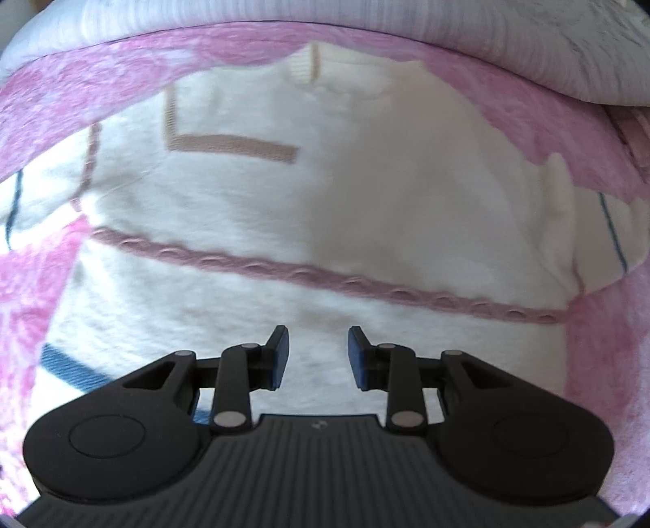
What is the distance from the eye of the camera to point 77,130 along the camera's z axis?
282 millimetres

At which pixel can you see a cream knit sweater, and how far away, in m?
[365, 211], 0.249 m

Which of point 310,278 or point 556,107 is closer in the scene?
point 310,278

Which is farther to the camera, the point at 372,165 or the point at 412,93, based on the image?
the point at 412,93

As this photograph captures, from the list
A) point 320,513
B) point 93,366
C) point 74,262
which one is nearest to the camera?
point 320,513

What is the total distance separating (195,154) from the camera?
26.7cm

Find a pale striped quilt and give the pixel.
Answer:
(487, 40)

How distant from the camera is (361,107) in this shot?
0.998 feet

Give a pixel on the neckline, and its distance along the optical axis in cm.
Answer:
(341, 77), 32.2 cm

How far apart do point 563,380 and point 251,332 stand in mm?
277

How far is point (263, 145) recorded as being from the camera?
0.27m

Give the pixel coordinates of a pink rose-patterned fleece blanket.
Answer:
(36, 260)

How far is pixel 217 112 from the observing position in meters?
0.29

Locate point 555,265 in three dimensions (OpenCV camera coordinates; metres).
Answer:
(0.247, 0.005, 0.244)

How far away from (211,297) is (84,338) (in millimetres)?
112

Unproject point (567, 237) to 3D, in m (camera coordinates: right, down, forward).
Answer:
(0.286, -0.026, 0.259)

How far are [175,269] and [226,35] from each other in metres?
0.38

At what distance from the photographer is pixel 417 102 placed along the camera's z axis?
317 millimetres

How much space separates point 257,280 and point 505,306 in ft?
0.67

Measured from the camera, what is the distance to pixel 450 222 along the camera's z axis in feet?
0.83

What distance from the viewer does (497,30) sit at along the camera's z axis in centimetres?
32.2
